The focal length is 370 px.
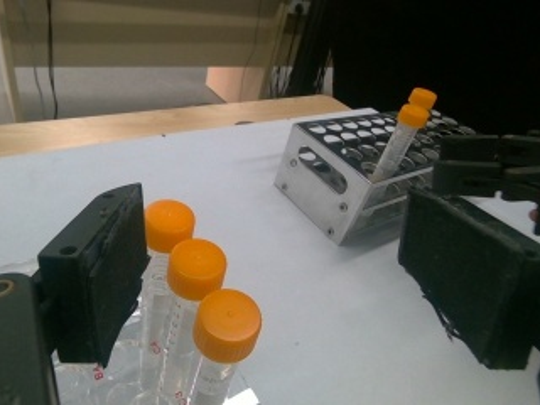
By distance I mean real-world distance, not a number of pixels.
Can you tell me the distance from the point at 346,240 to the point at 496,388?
0.15 m

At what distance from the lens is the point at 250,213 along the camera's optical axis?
351 mm

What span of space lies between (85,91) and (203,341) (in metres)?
2.17

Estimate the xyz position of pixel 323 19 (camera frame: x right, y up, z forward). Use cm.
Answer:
(20.0, 69.8, 141.6)

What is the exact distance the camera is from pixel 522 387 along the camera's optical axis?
0.895 feet

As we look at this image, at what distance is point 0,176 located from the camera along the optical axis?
30.3cm

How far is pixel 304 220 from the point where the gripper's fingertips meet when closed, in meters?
0.25

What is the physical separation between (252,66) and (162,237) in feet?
5.83

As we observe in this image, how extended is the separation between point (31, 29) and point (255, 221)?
1.31 m

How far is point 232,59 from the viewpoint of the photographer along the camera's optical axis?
5.598 ft

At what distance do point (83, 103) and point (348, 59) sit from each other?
1.32m

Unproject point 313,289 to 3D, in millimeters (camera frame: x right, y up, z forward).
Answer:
(33, -69, 295)

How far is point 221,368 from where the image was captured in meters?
0.12

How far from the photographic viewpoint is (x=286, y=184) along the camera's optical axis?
0.38 m

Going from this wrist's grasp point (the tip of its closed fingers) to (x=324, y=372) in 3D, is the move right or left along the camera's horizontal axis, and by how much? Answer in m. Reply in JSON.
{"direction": "right", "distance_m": 0.036}

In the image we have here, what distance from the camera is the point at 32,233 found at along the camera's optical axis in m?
0.26

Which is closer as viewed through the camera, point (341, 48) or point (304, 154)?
point (304, 154)

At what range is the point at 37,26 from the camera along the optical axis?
3.862 ft

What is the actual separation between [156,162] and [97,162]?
0.06m

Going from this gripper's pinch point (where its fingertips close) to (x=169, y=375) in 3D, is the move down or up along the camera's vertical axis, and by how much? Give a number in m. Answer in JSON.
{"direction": "down", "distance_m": 0.069}

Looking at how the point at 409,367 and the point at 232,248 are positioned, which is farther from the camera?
the point at 232,248

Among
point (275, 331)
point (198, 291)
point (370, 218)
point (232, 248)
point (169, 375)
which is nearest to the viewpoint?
point (198, 291)

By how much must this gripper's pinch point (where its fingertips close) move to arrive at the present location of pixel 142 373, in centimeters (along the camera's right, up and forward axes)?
(-5.1, -6.7, 3.1)

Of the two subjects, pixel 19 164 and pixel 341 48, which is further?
pixel 341 48

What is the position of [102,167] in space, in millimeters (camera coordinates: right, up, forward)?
(-166, 34, 349)

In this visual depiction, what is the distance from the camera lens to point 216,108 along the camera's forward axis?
0.57 meters

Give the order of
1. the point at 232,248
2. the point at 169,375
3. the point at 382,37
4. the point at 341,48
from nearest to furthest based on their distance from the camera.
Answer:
the point at 169,375 < the point at 232,248 < the point at 382,37 < the point at 341,48
